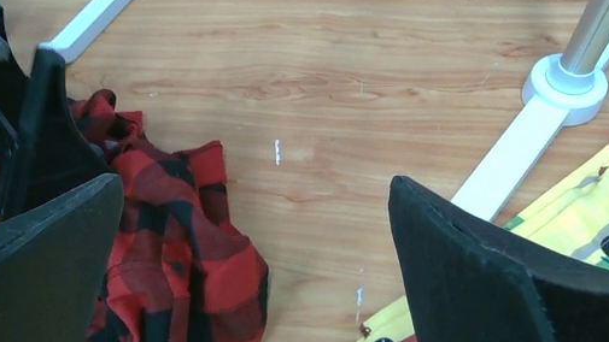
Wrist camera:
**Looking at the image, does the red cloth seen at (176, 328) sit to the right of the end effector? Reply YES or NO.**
NO

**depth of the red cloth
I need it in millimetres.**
272

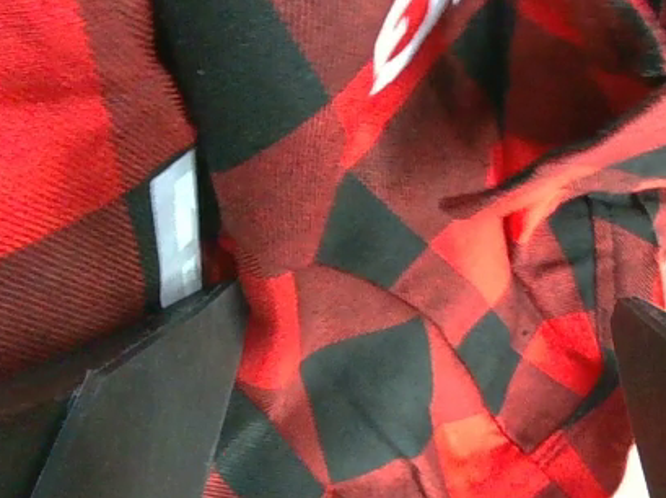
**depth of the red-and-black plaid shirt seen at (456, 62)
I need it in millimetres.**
137

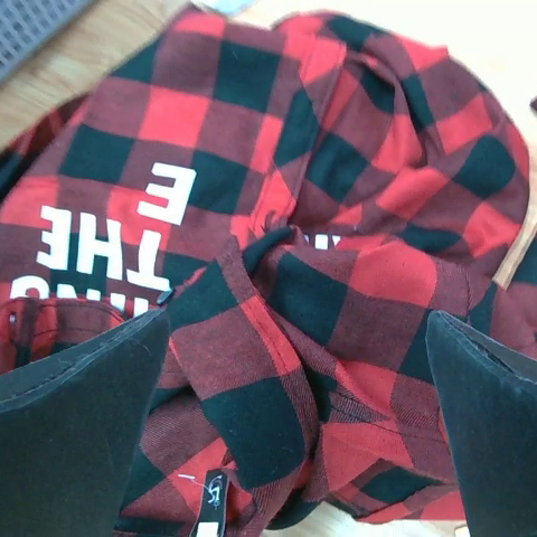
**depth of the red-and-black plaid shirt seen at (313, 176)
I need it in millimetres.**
295

